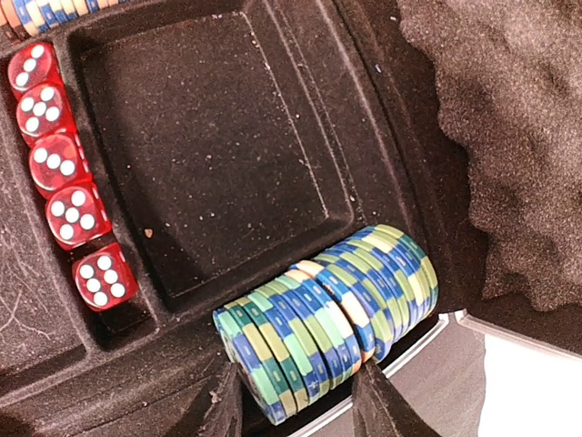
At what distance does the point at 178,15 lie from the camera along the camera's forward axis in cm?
8.9

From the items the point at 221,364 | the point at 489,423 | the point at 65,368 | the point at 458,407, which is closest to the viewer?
the point at 65,368

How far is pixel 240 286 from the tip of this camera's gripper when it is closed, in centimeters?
3.5

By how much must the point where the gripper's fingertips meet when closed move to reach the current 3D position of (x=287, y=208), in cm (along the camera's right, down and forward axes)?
(-0.3, -5.5, 1.6)

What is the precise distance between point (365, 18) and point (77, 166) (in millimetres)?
96

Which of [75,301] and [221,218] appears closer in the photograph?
[75,301]

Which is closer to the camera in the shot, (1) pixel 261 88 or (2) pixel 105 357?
(2) pixel 105 357

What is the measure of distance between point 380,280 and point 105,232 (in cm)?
8.1

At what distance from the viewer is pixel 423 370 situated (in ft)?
0.48

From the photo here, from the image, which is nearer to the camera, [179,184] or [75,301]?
[75,301]

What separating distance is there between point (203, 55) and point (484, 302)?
13.6cm

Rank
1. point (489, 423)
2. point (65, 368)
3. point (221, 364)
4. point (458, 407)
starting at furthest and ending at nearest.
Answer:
point (489, 423)
point (458, 407)
point (221, 364)
point (65, 368)

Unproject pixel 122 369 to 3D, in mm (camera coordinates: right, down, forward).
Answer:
(-55, 49, 81)

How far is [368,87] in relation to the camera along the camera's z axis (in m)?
0.09

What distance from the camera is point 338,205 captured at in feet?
0.37

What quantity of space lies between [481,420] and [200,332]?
9.81 inches

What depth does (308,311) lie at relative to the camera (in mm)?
81

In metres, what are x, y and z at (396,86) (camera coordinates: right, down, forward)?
(0.031, -0.039, 0.083)

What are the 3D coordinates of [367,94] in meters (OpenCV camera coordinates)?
(0.022, -0.036, 0.085)

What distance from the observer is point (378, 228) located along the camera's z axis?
0.327ft

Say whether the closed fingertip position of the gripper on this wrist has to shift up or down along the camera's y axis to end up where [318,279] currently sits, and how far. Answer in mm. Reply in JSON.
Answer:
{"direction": "up", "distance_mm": 34}

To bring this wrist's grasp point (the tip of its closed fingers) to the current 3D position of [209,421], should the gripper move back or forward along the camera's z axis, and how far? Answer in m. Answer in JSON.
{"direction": "back", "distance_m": 0.032}

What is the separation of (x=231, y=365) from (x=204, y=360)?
0.01m

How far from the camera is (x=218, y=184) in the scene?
0.328 ft

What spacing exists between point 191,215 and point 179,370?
5.2 cm

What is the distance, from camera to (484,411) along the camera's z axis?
188 millimetres

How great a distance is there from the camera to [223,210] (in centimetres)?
10.1
